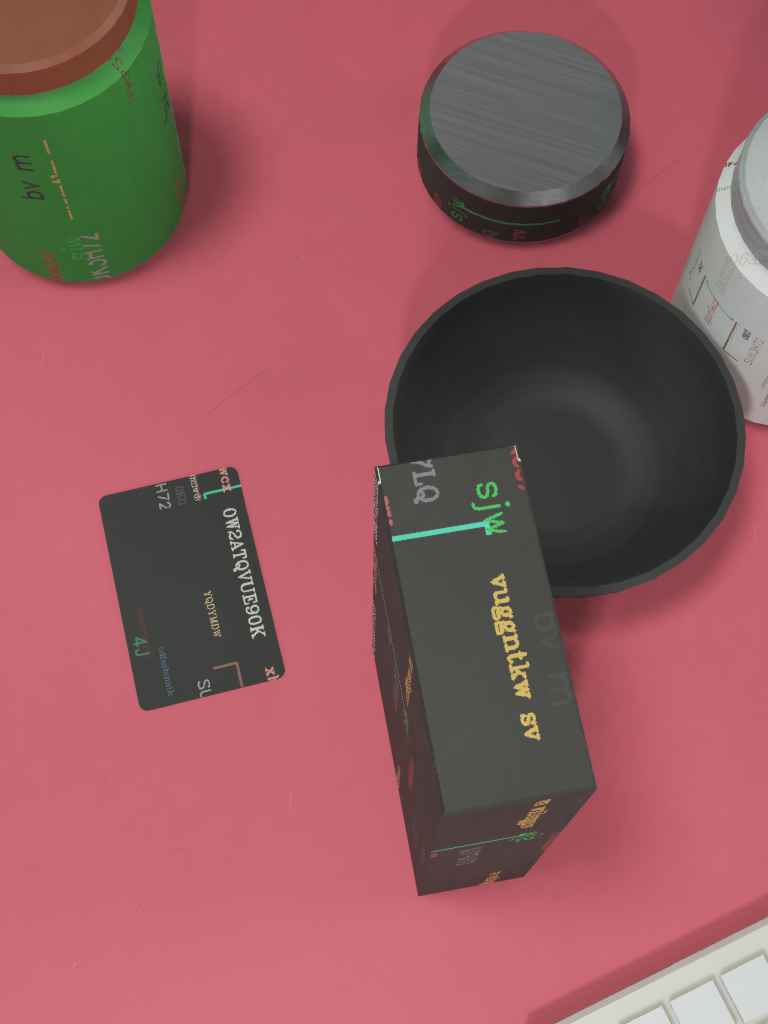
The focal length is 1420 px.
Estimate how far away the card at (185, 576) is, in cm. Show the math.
Real size ~ 8.5 cm
Opposite edges: (163, 482), (213, 694)
Size in pixels = sqrt((213 - 163)**2 + (694 - 482)**2) = 218 px
Distance from the camera = focal length * real size / size in pixels = 1420 * 8.5 / 218 = 55.4 cm
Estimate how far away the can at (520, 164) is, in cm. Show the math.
Real size ~ 8.7 cm
Opposite edges: (513, 242), (532, 31)
Size in pixels = sqrt((532 - 513)**2 + (242 - 31)**2) = 212 px
Distance from the camera = focal length * real size / size in pixels = 1420 * 8.7 / 212 = 58.3 cm
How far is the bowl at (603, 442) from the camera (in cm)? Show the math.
Real size ~ 12.8 cm
Opposite edges: (440, 308), (712, 532)
Size in pixels = sqrt((712 - 440)**2 + (532 - 308)**2) = 352 px
Distance from the camera = focal length * real size / size in pixels = 1420 * 12.8 / 352 = 51.6 cm
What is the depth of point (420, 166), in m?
0.586
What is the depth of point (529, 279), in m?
0.529
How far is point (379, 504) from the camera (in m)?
0.369
